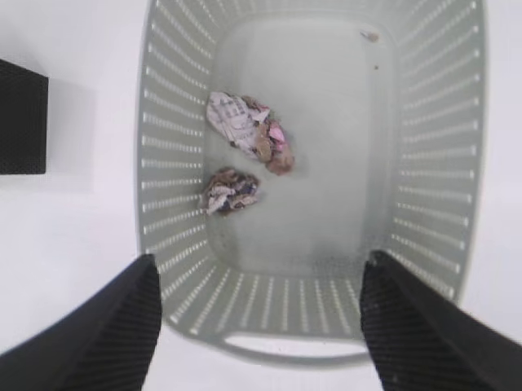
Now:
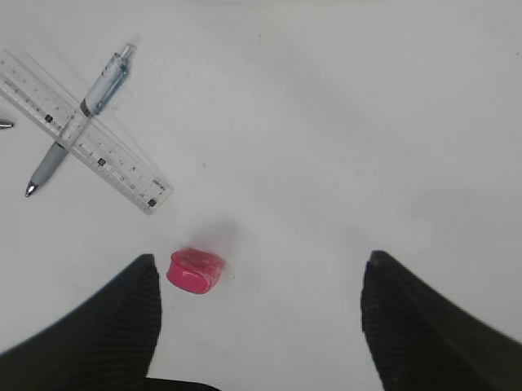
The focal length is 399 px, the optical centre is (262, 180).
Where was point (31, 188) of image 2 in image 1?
out of view
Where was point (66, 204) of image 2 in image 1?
out of view
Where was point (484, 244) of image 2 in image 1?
out of view
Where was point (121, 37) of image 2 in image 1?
hidden
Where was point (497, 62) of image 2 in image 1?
out of view
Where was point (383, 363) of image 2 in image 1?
on the gripper
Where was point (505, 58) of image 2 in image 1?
out of view
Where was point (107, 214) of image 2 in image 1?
out of view
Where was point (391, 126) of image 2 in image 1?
out of view
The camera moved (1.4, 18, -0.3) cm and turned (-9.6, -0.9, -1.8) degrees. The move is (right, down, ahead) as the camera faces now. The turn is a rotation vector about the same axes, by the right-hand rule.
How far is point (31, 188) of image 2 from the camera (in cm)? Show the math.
In image 1: out of view, so can't triangulate
Depth ≈ 32.5 cm
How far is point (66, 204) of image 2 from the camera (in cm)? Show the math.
In image 1: out of view, so can't triangulate
Depth ≈ 33.4 cm
